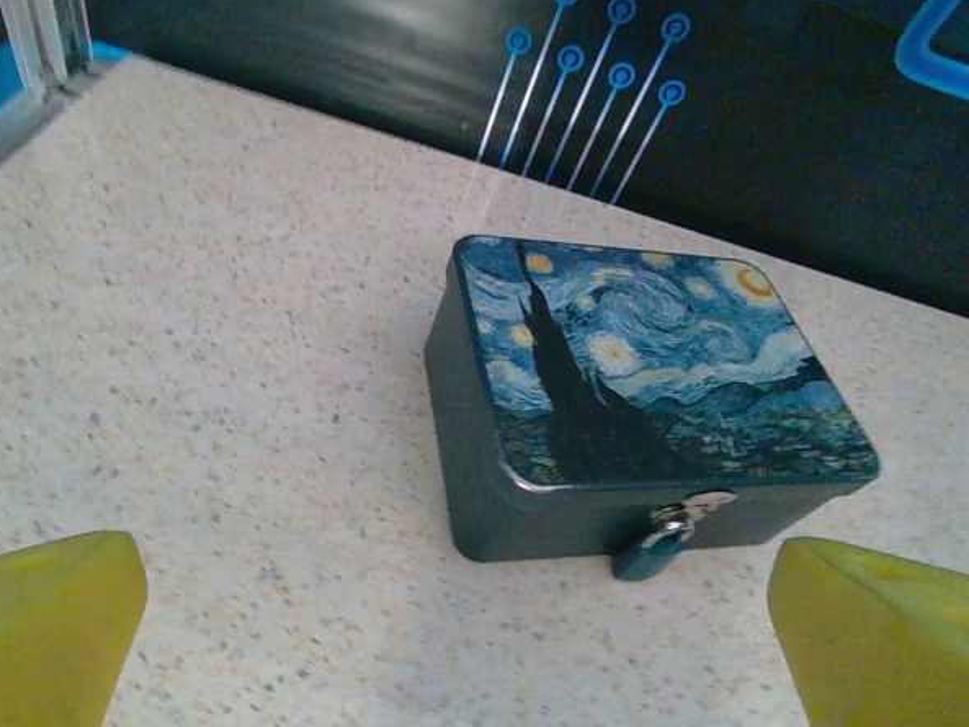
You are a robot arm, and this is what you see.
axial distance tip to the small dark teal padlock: 13.1 centimeters
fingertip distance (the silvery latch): 19.1 centimeters
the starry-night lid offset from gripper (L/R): right: 8.6 centimeters
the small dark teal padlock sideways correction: right: 8.4 centimeters
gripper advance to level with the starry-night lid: 17.2 centimeters
